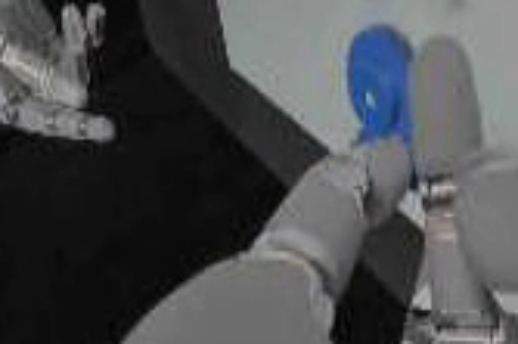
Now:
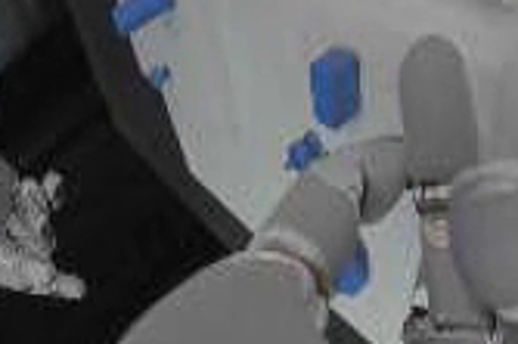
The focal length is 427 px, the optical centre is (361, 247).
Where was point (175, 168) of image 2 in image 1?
[210, 65]
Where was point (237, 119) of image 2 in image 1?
out of view
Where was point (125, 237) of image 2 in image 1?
[147, 172]
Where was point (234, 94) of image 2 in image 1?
out of view
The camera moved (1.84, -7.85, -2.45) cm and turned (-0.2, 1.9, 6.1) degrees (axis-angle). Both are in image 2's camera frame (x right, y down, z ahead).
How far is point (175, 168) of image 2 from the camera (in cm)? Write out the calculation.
In image 1: (210, 65)
Lens distortion: too large to triangulate
Estimated depth ≈ 53.4 cm
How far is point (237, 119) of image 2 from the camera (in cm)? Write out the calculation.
In image 1: out of view, so can't triangulate
Estimated depth ≈ 28.9 cm
